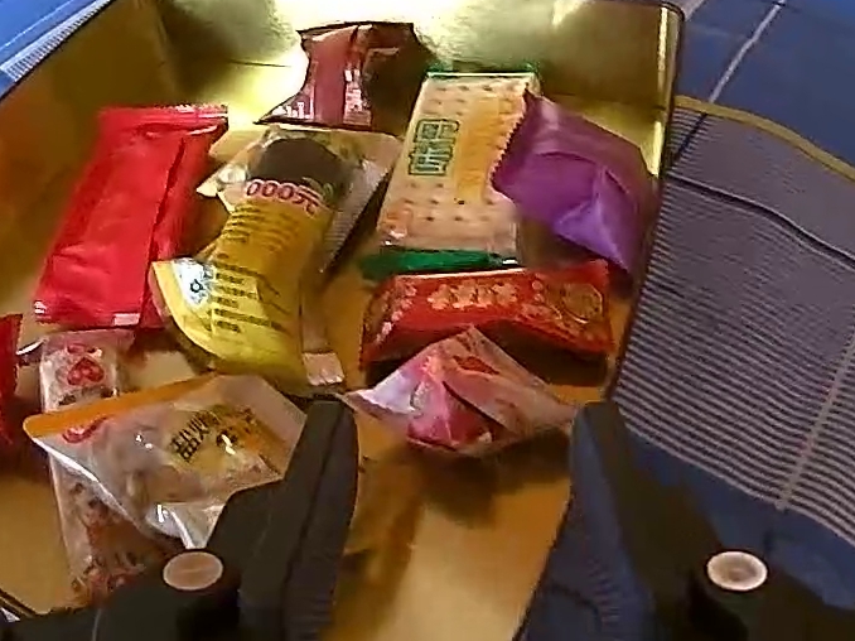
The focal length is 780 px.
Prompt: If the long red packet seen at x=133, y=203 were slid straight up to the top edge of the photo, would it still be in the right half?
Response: no

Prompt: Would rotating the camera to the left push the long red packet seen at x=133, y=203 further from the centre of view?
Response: no

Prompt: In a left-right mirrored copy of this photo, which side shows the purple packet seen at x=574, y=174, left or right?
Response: left

